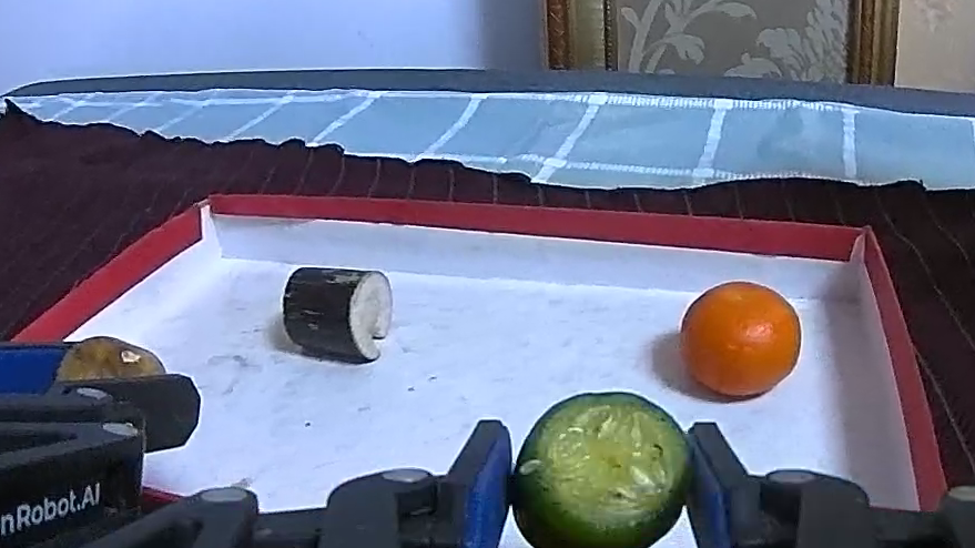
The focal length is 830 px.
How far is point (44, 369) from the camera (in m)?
0.18
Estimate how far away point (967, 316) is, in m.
0.33
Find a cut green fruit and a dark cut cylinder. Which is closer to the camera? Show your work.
Cut green fruit: at (601, 473), depth: about 12.6 cm
Dark cut cylinder: at (336, 312), depth: about 29.8 cm
Depths: 12.6 < 29.8
Answer: cut green fruit
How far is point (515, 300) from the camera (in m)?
0.35
